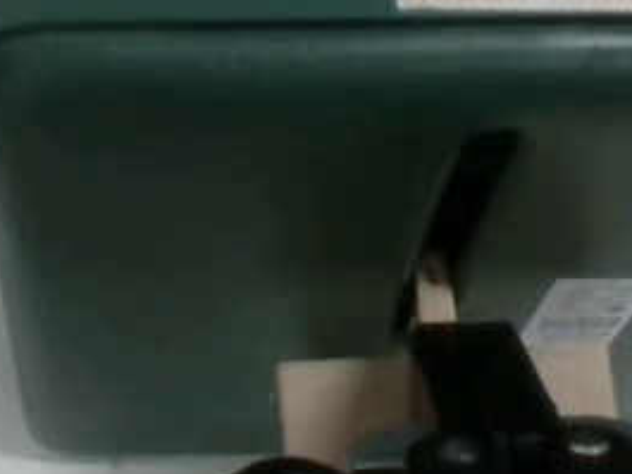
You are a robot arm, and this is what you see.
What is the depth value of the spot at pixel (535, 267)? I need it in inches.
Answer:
roughly 9.0 inches
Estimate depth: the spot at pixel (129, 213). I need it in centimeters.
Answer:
roughly 20.5 centimeters
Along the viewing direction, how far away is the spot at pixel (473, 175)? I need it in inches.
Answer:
roughly 8.1 inches
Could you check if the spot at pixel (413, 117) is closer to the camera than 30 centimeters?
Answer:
yep
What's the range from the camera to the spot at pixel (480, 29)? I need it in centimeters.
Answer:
roughly 18.2 centimeters
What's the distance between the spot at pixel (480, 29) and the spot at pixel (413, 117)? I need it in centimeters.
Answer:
roughly 1.4 centimeters
